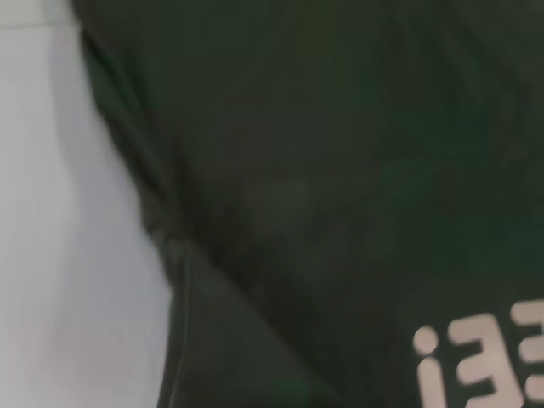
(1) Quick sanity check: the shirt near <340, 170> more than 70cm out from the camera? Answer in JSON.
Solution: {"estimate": false}
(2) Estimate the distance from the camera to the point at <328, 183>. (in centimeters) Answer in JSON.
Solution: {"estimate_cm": 30.0}
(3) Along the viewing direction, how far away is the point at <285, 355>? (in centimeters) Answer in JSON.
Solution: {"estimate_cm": 26.7}
